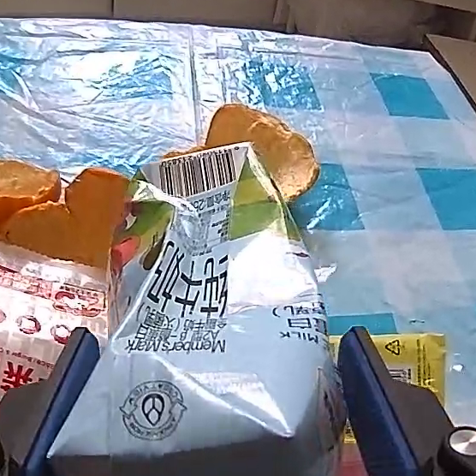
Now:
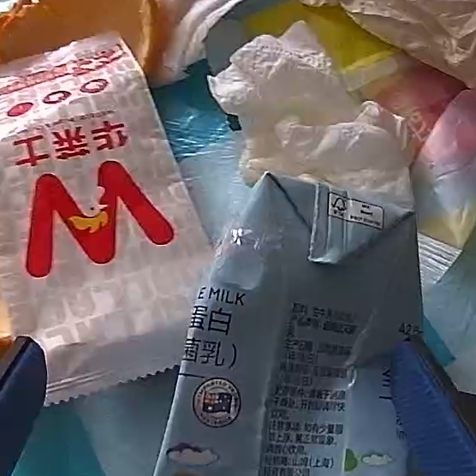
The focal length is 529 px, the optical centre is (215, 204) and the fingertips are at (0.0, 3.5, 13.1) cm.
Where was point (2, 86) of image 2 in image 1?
out of view
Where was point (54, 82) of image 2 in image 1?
[33, 301]
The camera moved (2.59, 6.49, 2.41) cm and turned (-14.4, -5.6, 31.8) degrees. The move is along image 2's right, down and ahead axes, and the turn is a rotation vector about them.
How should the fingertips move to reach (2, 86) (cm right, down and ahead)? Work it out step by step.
Same point in image 1: out of view, so can't triangulate
Depth by eye ≈ 19.9 cm
Right of the camera ≈ -8.7 cm
Down from the camera ≈ -4.8 cm
From the fingertips = (right, down, depth) - fingertips = (-8.7, -4.8, 19.9) - (0.0, 3.5, 13.1) = (-8.7, -8.3, 6.8) cm
Is that point where the fingertips would close? no
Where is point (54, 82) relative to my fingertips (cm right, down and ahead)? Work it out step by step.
Same point in image 1: (33, 301)
Lens distortion: too large to triangulate
Depth by eye ≈ 19.6 cm
Right of the camera ≈ -6.3 cm
Down from the camera ≈ -4.8 cm
From the fingertips = (right, down, depth) - fingertips = (-6.3, -4.8, 19.6) - (0.0, 3.5, 13.1) = (-6.3, -8.3, 6.5) cm
Is that point where the fingertips would close? no
